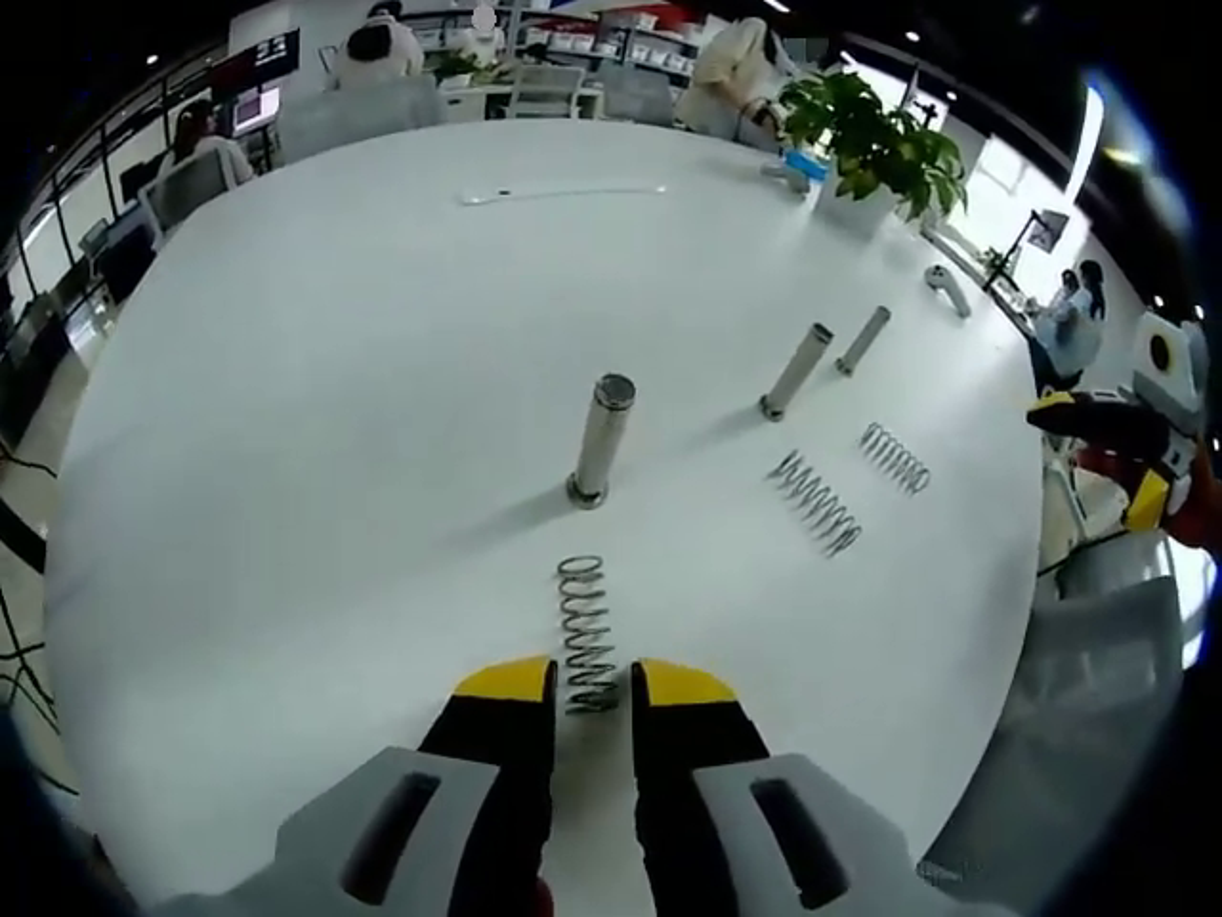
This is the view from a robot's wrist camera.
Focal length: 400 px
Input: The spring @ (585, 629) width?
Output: 0.6 in.
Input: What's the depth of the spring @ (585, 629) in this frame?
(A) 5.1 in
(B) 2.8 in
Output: A
